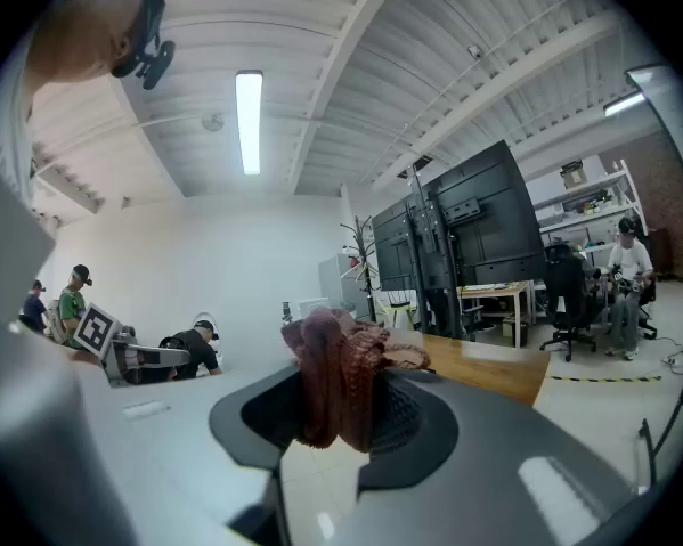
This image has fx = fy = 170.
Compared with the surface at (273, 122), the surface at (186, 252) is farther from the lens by 0.43 metres.
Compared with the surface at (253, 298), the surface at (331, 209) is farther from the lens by 0.76 metres.
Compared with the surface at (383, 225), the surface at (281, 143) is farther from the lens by 0.35 metres.
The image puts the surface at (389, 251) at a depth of 1.41 metres.
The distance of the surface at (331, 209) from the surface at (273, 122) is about 1.69 metres.
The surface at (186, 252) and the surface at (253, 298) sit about 1.18 metres from each other.
